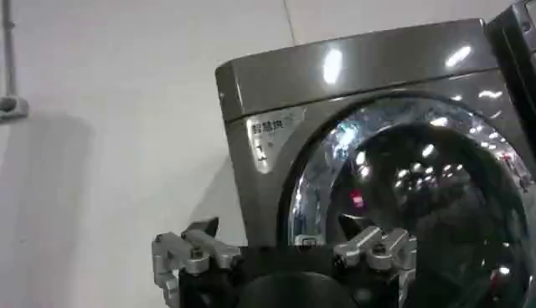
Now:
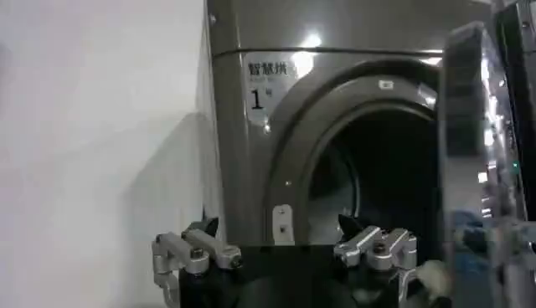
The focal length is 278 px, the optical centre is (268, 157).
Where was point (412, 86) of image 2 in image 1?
[400, 115]
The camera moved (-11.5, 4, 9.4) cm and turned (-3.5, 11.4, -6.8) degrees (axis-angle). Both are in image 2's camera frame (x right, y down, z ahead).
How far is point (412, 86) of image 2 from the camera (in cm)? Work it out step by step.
In image 1: (400, 115)
Lens distortion: small
Corrected for the turn = (400, 115) rotated by (3.5, -11.4, 6.8) degrees = (343, 113)
Parallax in x = 343 - 412 = -69 px
Pixels from centre = 343 - 268 = 75 px
Depth = (focal length × move right - pixels from centre × move ahead) / parallax = (278 × (-11.5) - 75 × 9.4) / (-69) = (-3197 - 705) / (-69) = -3902 / (-69) = 56.6 cm
